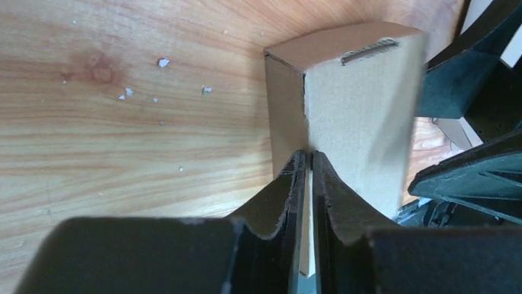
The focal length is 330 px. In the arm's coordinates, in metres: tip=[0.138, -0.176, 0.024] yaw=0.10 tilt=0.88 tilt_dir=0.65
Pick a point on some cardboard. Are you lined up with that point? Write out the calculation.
Cardboard: at (344, 72)
Going straight down, the gripper lands at: (276, 138)
Offset right in the picture ≈ 0.016 m
Offset up in the picture ≈ 0.038 m
Picture right, in the arm's axes = (cos(yaw), sin(yaw)) = (cos(0.10), sin(0.10)) = (0.995, 0.100)
Picture up, in the arm's axes = (-sin(yaw), cos(yaw)) = (-0.100, 0.995)
Move = offset right × picture right + offset up × picture up = 0.016 × (0.995, 0.100) + 0.038 × (-0.100, 0.995) = (0.012, 0.039) m
Target = tip + move = (0.138, -0.176) + (0.012, 0.039) = (0.150, -0.137) m
Length of the move = √(0.012² + 0.039²) = 0.041 m
Lined up (within 0.02 m)? 0.041 ≥ 0.02, so no
